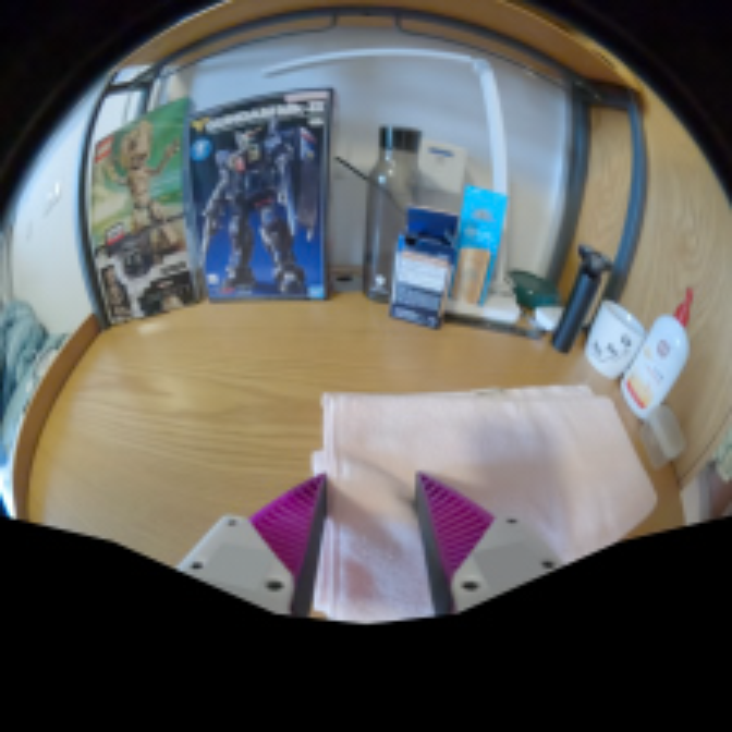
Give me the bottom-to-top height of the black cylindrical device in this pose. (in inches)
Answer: approximately 6.0 inches
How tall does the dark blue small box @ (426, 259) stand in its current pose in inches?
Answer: approximately 5.4 inches
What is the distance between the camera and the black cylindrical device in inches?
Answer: approximately 10.2 inches
